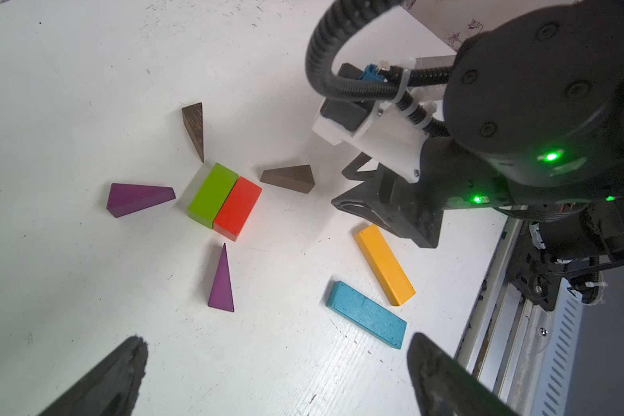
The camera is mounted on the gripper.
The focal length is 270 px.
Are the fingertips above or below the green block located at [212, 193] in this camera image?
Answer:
below
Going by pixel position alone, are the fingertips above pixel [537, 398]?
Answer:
yes
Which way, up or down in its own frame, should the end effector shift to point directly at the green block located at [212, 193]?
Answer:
down
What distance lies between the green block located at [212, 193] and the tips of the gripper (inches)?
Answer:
8.3 inches
